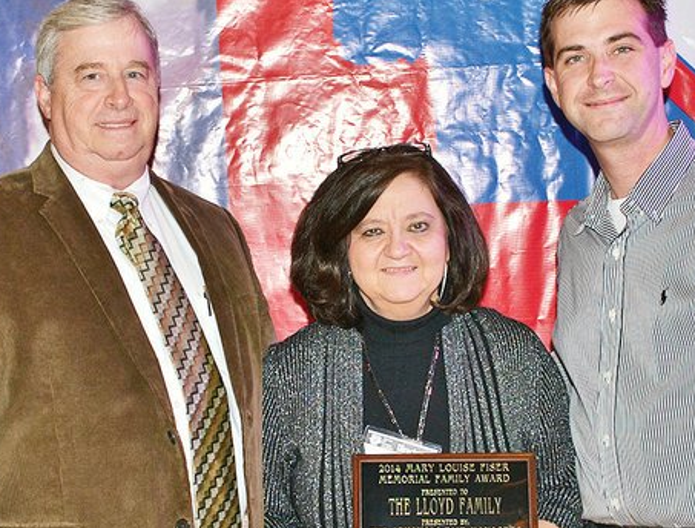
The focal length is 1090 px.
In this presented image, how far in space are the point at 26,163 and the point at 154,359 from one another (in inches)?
40.0

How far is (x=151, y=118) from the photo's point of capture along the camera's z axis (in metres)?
2.34

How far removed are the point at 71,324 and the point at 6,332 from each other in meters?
0.12

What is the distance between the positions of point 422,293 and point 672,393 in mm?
525

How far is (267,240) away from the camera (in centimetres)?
299

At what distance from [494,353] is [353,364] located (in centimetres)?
28

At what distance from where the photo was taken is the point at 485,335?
2198 mm

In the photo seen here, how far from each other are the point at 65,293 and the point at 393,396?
67cm

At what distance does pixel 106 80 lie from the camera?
2298 millimetres

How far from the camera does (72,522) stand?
212 centimetres

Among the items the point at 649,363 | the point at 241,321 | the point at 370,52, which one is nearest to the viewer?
the point at 649,363

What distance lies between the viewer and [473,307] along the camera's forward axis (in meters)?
2.23

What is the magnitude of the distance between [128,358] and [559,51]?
1074 millimetres

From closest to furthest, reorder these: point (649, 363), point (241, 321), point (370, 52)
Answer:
1. point (649, 363)
2. point (241, 321)
3. point (370, 52)

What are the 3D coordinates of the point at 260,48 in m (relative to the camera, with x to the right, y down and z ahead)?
(-0.23, -0.57, 2.94)

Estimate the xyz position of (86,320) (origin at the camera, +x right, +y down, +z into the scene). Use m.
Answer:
(-0.51, 0.11, 2.17)

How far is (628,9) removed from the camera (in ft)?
7.22

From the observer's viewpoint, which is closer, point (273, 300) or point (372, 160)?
point (372, 160)

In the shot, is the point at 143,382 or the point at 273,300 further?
the point at 273,300

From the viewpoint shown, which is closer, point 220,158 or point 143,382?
point 143,382

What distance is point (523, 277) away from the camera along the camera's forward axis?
2.97m

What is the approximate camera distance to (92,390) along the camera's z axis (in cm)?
214

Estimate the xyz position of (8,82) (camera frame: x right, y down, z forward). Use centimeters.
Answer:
(-89, -48, 295)
